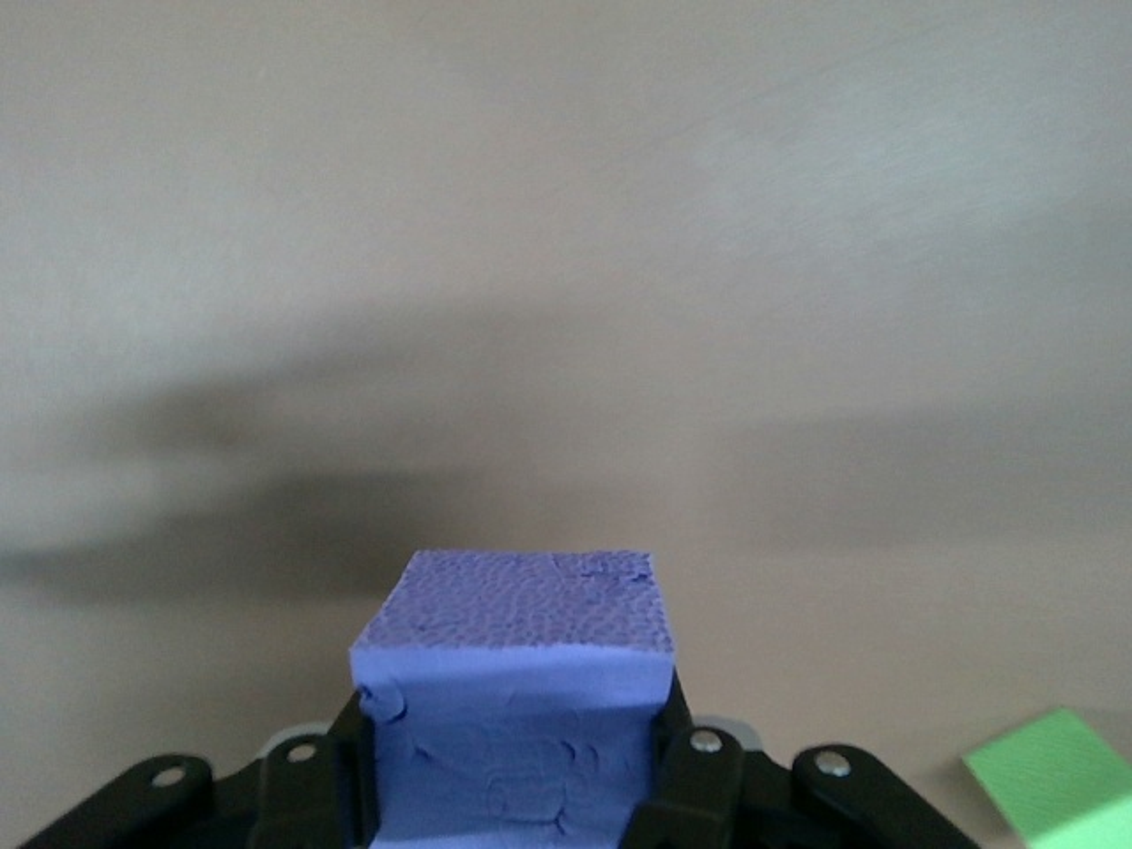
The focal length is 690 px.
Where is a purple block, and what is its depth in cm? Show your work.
Location: (513, 673)
Opposite edges: (363, 699), (664, 699)
Size in pixels = 664 − 363 = 301 px
Physical size ≈ 5.5 cm
Distance from the camera = focal length × physical size ÷ size in pixels = 690 × 5.5 ÷ 301 = 12.6 cm
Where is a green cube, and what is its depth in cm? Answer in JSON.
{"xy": [1055, 779], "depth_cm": 33.2}
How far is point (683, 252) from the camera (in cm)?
31.7
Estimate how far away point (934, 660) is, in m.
0.357
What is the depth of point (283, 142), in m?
0.317
